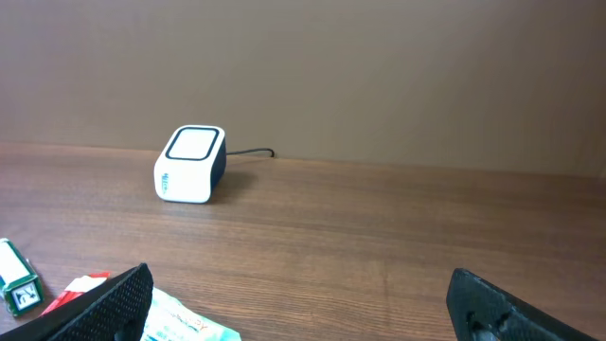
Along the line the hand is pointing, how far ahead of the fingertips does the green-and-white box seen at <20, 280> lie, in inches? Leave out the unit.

5.5

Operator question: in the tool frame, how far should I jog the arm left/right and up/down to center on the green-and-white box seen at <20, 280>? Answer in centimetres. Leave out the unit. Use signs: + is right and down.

(-26.1, 14.0)

